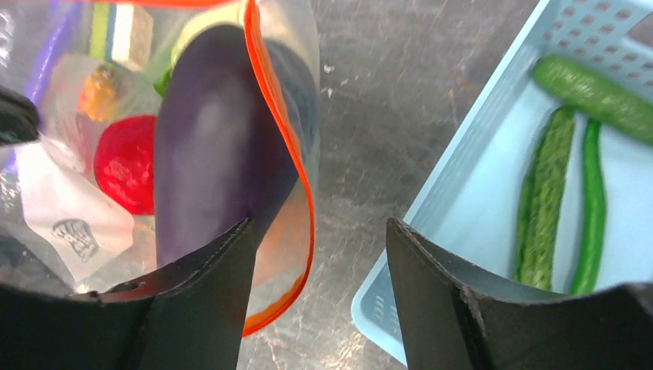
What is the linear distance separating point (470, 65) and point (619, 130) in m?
0.130

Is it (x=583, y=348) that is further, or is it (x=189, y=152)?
(x=189, y=152)

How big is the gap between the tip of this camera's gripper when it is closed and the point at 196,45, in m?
0.100

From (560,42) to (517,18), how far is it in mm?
53

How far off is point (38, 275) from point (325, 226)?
0.325 meters

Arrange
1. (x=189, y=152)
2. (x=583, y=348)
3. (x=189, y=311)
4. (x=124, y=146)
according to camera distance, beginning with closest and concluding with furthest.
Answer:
(x=583, y=348), (x=189, y=311), (x=189, y=152), (x=124, y=146)

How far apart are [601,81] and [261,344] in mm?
373

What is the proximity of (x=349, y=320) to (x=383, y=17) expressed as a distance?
29.7cm

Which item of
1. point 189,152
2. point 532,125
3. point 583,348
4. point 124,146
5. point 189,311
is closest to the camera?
point 583,348

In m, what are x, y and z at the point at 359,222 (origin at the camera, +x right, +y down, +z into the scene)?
(0.033, 0.034, 0.317)

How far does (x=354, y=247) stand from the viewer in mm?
316

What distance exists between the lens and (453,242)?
300mm

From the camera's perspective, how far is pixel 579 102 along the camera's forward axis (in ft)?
0.885

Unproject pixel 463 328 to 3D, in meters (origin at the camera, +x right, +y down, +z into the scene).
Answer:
(0.028, 0.029, 0.067)

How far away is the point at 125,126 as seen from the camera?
22.8cm

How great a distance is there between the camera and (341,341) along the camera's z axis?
31.0cm

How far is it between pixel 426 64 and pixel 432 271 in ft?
0.925

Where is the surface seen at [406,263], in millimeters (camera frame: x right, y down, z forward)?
(27, 26, 112)

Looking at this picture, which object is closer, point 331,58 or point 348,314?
point 348,314

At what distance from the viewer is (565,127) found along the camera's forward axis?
0.273 m

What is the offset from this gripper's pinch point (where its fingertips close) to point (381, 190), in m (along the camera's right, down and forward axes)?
(0.055, -0.013, 0.168)

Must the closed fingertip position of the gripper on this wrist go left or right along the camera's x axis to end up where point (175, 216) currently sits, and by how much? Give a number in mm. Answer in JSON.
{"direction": "left", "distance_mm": 65}

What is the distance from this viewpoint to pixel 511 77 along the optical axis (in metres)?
0.279

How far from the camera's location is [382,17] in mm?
332

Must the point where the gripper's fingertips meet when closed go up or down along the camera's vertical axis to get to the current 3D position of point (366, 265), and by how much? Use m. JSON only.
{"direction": "down", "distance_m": 0.058}

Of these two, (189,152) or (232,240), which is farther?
(189,152)

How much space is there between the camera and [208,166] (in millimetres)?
143
